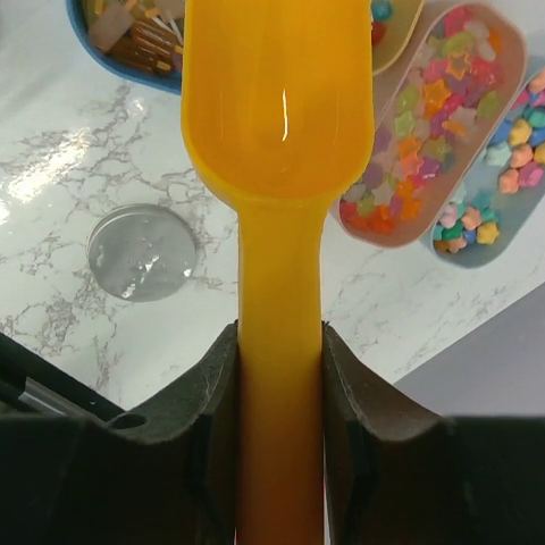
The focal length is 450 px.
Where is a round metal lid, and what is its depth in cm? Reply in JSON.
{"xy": [142, 246], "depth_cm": 35.2}
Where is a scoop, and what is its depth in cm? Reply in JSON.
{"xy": [278, 91], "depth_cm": 12.4}
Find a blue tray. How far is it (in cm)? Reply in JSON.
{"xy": [169, 84], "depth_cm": 28.2}
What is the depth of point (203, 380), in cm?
9.4
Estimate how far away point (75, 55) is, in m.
0.280
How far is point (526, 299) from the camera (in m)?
0.591
